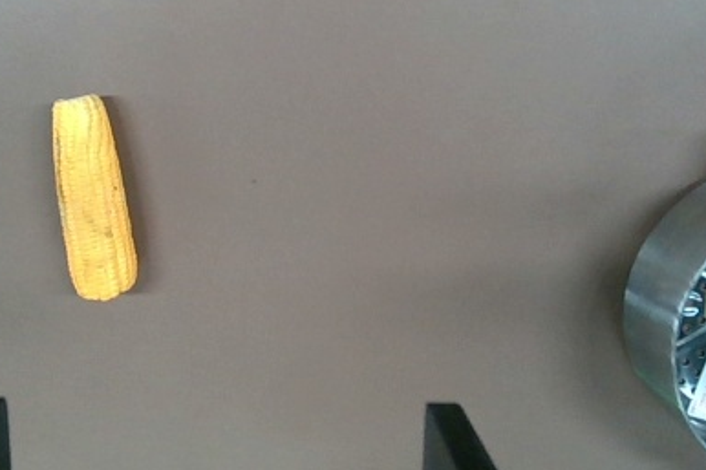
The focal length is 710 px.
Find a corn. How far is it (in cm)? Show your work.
Location: (96, 198)
Edges: (75, 97), (109, 301)
Size in the image = sqrt((109 - 75)^2 + (301 - 97)^2) = 207 px
Physical size: about 15.5 cm
Depth = focal length * physical size / size in the image = 710 * 15.5 / 207 = 53.2 cm
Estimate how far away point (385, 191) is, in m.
0.558
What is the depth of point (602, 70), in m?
0.537
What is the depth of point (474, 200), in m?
0.558
